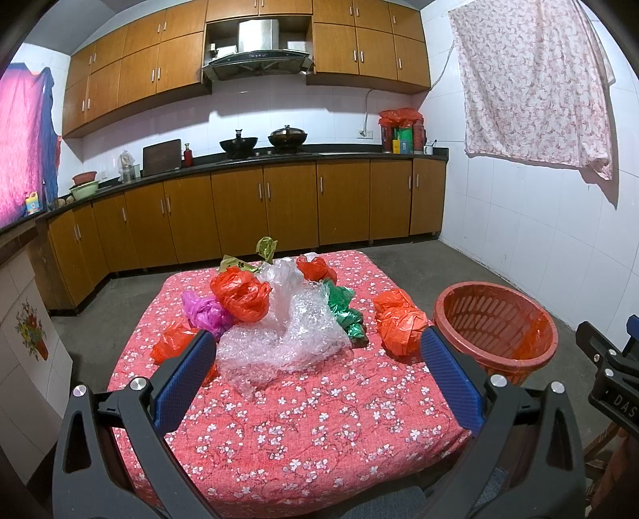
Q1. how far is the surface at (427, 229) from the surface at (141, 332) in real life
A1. Around 223.2 cm, point to point.

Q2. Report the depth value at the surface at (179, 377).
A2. Somewhere near 7.5 cm.

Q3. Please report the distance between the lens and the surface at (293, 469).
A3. The depth is 18.1 cm.

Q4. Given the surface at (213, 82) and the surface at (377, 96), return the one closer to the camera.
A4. Closer: the surface at (213, 82)

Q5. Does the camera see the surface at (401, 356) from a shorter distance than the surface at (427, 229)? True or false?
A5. true

